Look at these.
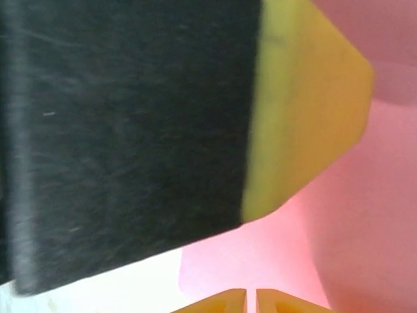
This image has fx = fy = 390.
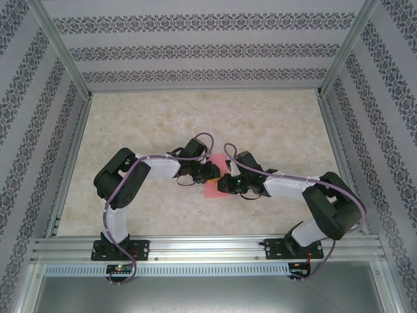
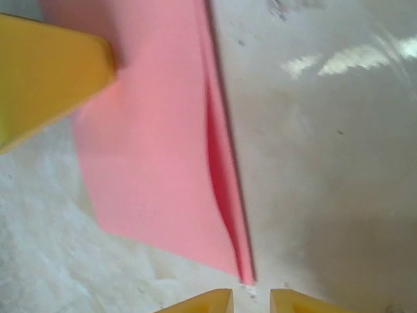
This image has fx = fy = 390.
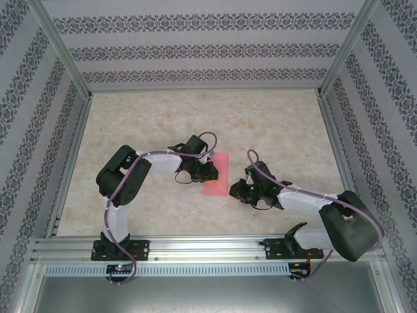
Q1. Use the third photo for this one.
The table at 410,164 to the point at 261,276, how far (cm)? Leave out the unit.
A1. 5.6

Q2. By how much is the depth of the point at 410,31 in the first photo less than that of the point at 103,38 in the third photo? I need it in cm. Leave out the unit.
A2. 4.8

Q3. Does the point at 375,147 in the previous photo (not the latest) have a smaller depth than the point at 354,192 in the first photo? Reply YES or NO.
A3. YES.

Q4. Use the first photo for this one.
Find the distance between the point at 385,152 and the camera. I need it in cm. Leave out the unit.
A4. 9.2

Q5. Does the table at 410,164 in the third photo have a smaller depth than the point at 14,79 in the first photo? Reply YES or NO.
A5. NO.

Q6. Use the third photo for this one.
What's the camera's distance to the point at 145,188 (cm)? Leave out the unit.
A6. 14.1

